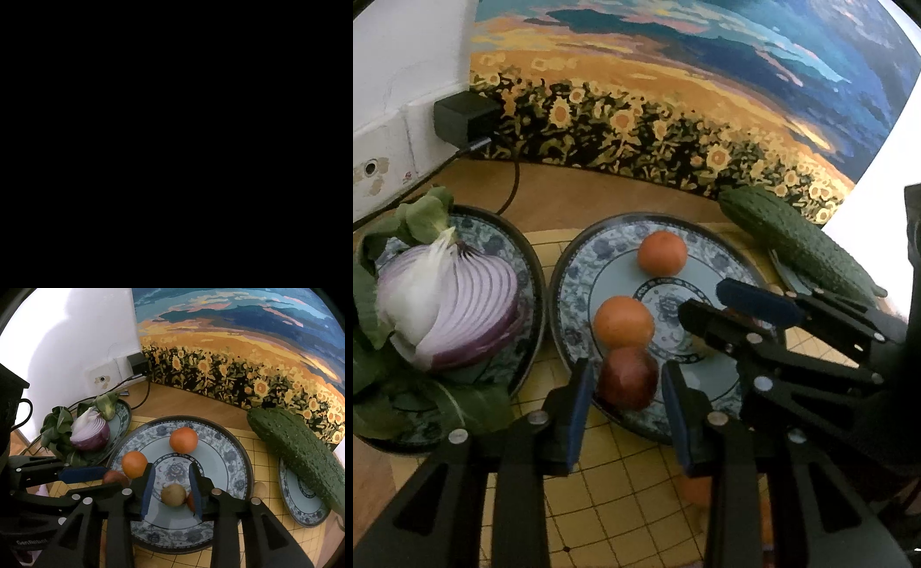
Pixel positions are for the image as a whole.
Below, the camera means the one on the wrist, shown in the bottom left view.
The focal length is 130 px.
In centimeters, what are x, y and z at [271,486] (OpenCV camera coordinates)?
(12.6, 6.9, 12.4)

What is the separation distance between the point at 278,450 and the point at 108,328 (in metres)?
0.40

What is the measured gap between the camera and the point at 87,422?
0.552 ft

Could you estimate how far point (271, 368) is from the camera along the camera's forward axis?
0.14 metres

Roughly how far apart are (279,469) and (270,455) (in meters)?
0.03

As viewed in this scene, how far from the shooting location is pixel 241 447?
148 millimetres

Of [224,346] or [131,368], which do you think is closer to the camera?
[224,346]

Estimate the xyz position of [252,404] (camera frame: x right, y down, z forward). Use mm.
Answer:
(146, -51, 207)

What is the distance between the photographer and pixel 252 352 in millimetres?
148

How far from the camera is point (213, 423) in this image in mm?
180

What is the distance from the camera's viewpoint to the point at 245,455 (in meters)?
0.14

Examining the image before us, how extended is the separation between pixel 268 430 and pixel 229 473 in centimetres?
7.0

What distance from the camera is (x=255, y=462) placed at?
0.499 ft

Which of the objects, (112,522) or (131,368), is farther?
(131,368)

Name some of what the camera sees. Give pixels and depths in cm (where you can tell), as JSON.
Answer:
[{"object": "cucumber", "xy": [297, 447]}, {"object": "halved red onion", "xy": [90, 434], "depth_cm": 15.1}]

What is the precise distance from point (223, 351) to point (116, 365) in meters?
0.26

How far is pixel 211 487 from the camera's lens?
0.08m

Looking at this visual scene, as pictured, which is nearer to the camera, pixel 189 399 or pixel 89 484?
pixel 89 484
